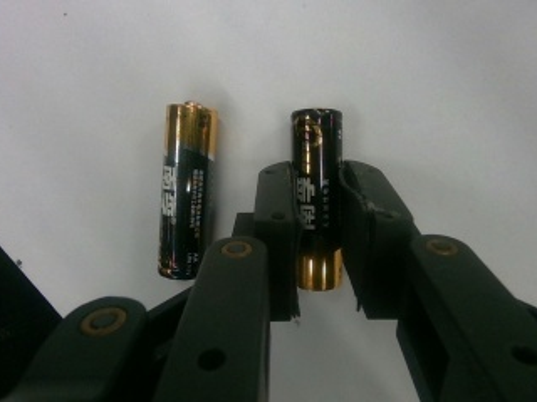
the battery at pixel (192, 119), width I'd say 1.3 cm.
